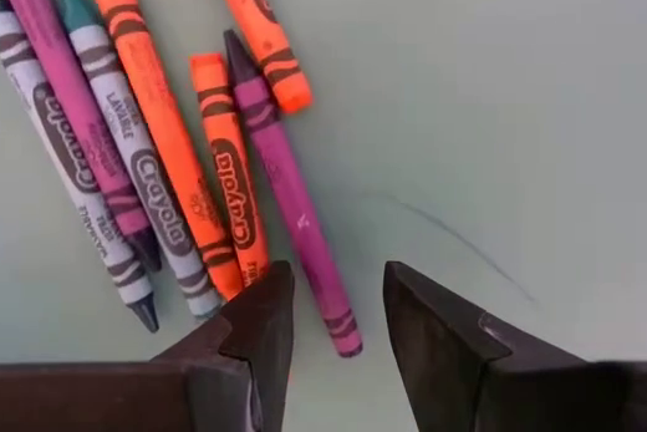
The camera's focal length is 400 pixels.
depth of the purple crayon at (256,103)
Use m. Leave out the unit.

0.091

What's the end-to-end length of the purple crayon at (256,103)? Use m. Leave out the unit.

0.085

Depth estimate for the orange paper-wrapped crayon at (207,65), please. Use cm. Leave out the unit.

8.9

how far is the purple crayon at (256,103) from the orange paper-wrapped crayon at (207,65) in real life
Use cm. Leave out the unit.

1.4

